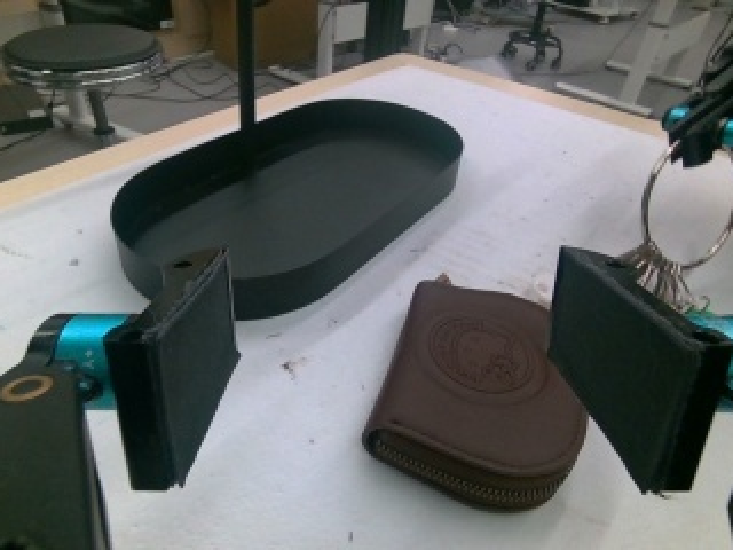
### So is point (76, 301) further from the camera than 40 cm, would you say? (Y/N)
N

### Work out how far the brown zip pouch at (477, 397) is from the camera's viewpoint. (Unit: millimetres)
Looks like 212 mm.

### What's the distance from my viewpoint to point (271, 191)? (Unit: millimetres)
It's 379 mm away.

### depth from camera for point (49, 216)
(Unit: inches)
It's roughly 13.0 in from the lens.

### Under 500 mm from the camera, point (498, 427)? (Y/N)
Y

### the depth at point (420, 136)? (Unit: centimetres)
44.9 cm.

